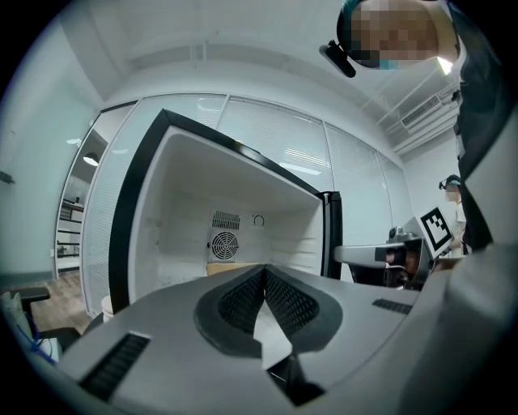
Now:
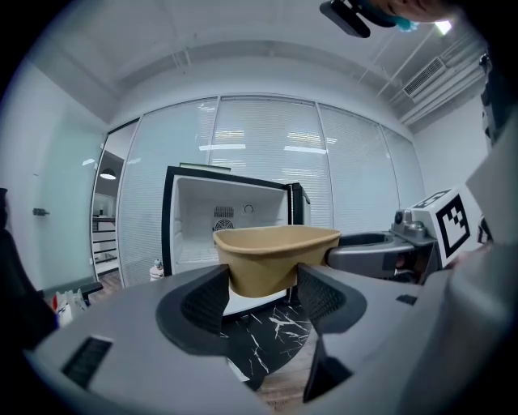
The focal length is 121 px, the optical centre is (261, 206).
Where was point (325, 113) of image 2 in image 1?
[330, 133]
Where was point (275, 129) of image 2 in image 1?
[282, 139]
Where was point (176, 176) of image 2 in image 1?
[173, 128]
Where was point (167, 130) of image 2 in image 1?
hidden
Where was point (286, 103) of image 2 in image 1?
[294, 116]
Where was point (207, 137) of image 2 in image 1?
hidden
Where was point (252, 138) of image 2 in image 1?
[258, 143]
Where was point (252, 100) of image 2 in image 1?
[261, 107]
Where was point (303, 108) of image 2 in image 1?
[309, 124]
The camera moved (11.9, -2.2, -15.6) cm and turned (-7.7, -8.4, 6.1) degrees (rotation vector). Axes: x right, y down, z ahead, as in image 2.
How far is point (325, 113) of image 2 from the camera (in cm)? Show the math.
In image 1: (330, 133)
Lens distortion: too large to triangulate
Estimated depth: about 107.5 cm
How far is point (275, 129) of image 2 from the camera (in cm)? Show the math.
In image 1: (282, 139)
Lens distortion: too large to triangulate
Estimated depth: about 102.4 cm
